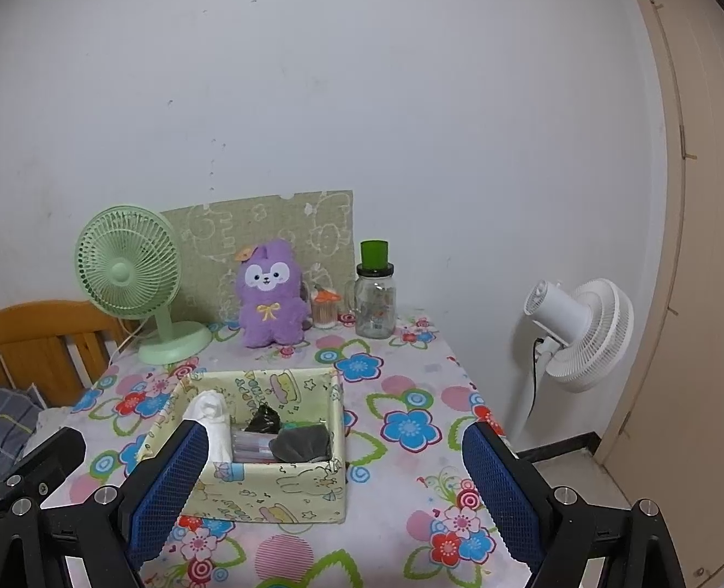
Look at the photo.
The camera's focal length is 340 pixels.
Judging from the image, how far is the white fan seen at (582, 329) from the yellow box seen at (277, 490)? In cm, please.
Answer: about 70.7 cm
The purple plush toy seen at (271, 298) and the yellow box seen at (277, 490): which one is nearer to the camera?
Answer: the yellow box
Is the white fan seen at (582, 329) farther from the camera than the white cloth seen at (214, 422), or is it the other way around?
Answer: the white fan
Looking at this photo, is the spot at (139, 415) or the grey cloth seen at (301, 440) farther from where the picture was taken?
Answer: the spot at (139, 415)
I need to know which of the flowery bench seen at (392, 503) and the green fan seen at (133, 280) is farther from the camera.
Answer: the green fan
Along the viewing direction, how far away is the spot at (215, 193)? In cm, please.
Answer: about 65.3 cm
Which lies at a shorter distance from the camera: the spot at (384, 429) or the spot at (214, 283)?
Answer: the spot at (384, 429)
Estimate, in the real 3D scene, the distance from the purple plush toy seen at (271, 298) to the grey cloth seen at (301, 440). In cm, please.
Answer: about 38.4 cm
